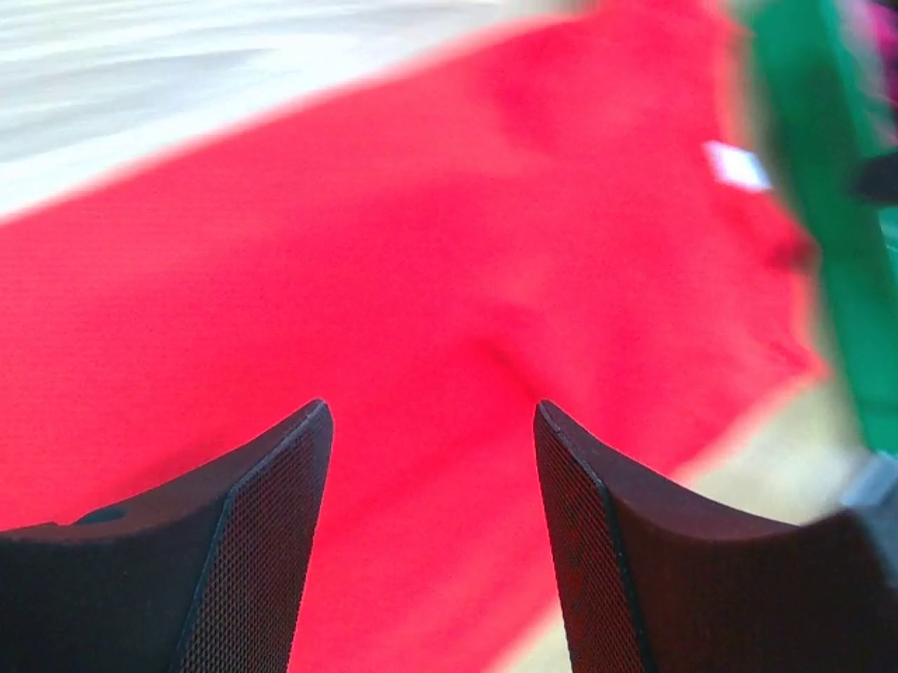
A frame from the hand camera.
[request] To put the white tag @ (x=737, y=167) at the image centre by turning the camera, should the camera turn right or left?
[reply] right
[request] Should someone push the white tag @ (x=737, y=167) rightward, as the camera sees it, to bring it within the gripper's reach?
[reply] no
